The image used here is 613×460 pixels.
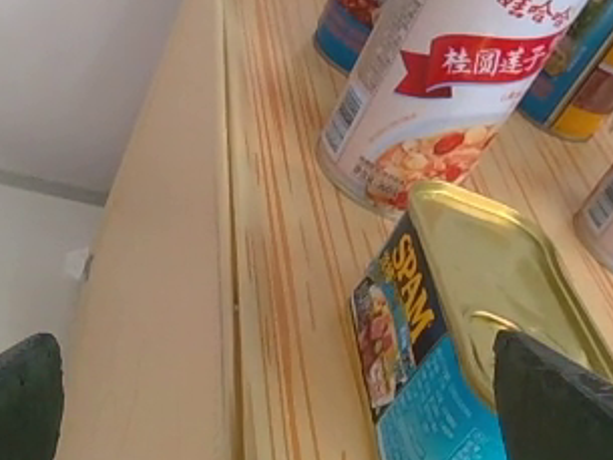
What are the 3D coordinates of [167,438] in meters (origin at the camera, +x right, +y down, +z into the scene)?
(-0.045, 0.068, 0.251)

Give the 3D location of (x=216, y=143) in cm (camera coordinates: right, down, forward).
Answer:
(-3.5, -3.3, 30.4)

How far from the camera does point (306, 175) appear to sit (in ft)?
1.060

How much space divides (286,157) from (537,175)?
163mm

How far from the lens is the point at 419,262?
227mm

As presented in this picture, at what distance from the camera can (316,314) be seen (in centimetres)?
25.6

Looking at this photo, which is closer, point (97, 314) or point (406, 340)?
point (406, 340)

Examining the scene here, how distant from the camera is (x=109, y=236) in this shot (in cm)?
52.8

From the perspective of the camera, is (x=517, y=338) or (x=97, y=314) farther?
(x=97, y=314)

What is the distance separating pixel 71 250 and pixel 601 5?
0.441 m

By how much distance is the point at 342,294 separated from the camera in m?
0.271

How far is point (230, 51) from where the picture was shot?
36.8 cm

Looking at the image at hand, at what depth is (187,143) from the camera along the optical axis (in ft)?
1.159

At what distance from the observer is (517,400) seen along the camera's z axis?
0.135 metres

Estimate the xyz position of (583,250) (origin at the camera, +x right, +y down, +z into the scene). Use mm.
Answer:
(134, 10, 381)

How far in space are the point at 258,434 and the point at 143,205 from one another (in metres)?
0.247

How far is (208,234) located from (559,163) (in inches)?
9.75

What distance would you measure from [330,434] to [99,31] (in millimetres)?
486

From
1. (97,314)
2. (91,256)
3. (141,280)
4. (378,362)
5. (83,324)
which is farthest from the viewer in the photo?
(91,256)

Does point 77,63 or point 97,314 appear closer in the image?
point 97,314

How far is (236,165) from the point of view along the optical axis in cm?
29.6

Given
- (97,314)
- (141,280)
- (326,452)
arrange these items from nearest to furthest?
(326,452) → (141,280) → (97,314)

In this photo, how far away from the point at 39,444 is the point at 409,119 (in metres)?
0.206
